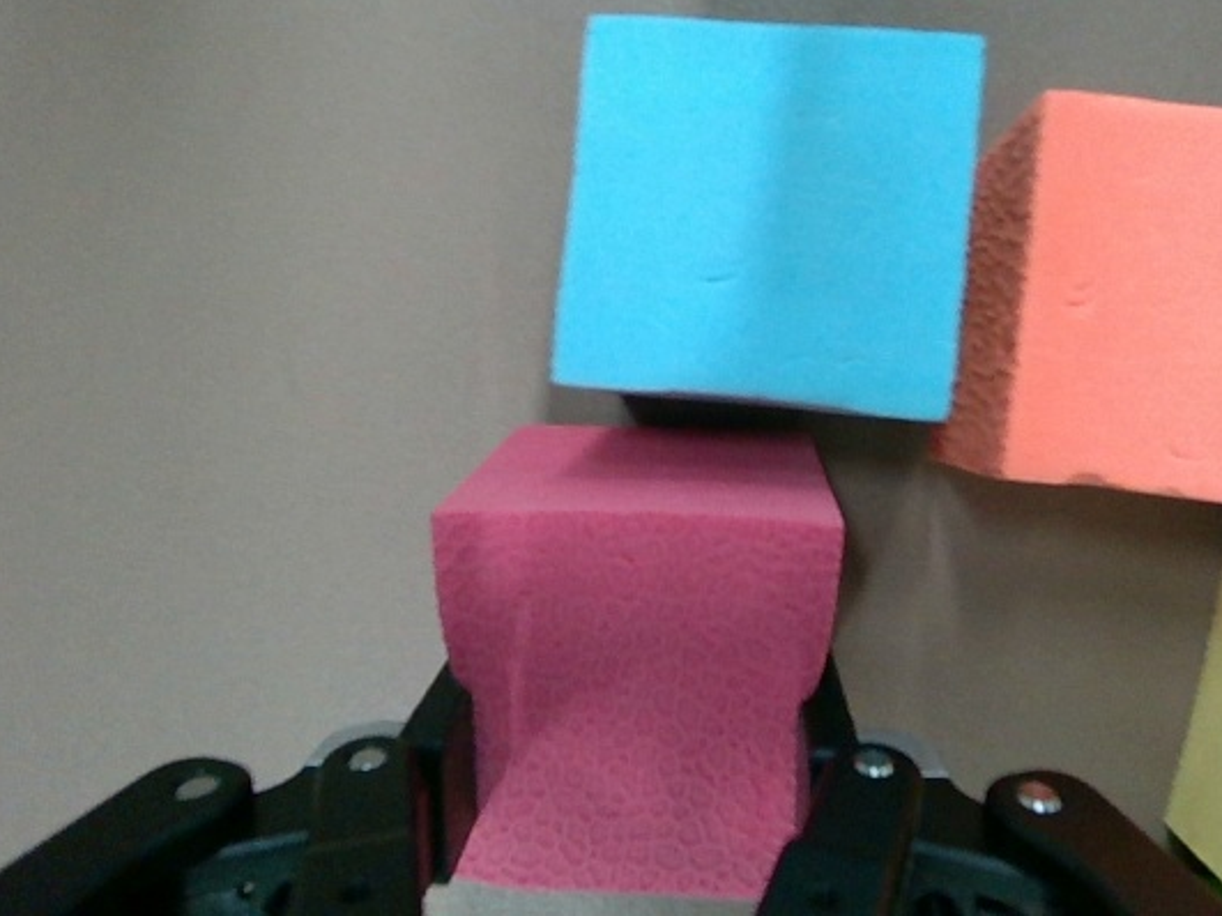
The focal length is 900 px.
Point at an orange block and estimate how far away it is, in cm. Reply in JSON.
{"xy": [1195, 307], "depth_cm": 12.9}
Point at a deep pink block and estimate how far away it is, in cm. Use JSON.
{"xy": [638, 576], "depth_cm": 12.6}
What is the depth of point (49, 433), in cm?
20.7
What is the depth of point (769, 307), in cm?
13.4
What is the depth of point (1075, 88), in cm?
19.0
